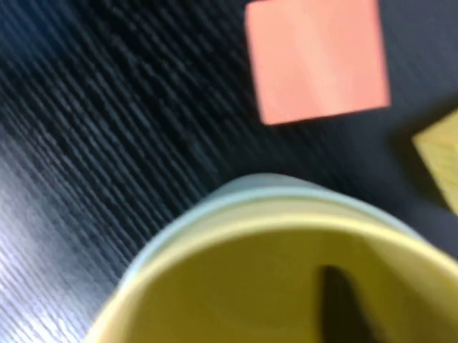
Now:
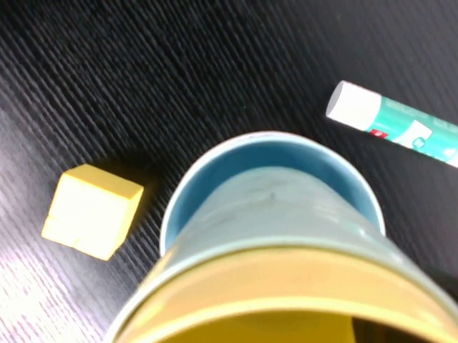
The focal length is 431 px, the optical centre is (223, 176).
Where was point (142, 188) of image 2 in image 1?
out of view
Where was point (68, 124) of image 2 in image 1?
out of view
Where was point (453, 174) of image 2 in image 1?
out of view
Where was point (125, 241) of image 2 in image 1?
out of view
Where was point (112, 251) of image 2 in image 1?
out of view
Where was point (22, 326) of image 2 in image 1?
out of view
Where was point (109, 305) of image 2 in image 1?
out of view
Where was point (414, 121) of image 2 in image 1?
out of view
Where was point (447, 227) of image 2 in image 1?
out of view
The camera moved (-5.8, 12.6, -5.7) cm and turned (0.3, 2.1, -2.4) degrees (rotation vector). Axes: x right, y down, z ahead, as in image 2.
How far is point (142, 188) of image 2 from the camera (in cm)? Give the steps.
Same point in image 1: out of view, so can't triangulate
Depth ≈ 25.0 cm
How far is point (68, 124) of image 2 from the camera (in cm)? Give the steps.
Same point in image 1: out of view, so can't triangulate
Depth ≈ 25.3 cm
